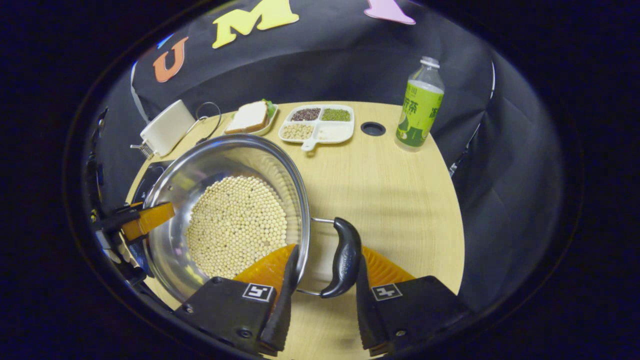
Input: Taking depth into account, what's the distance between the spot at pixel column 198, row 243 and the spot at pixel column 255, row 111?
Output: Best guess: 37.7 centimeters.
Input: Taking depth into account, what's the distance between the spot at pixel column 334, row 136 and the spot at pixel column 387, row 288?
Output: Best guess: 29.6 centimeters.
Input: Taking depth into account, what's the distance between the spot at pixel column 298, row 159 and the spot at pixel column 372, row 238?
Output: Best guess: 20.0 centimeters.
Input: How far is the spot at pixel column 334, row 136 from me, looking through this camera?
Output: The camera is 30.6 centimeters from the spot at pixel column 334, row 136.
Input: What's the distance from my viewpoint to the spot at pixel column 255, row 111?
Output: Roughly 36.8 centimeters from the viewpoint.
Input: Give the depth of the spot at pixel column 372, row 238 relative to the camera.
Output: Somewhere near 19.5 centimeters.
